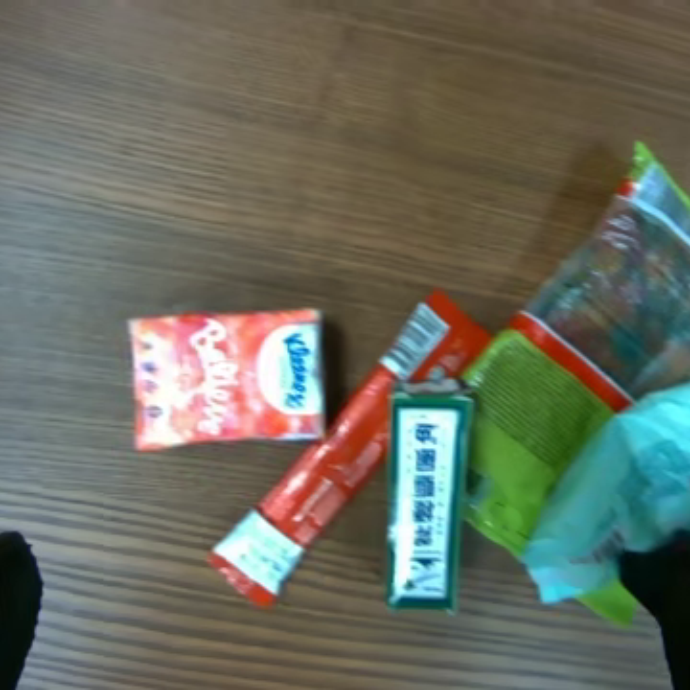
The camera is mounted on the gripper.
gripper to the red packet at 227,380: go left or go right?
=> left
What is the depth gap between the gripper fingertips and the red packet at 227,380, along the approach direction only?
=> 13.6 cm
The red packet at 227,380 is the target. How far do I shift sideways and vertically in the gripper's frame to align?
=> left 4.6 cm, then down 4.3 cm
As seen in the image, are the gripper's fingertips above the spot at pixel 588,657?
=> yes
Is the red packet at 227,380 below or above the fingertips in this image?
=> above
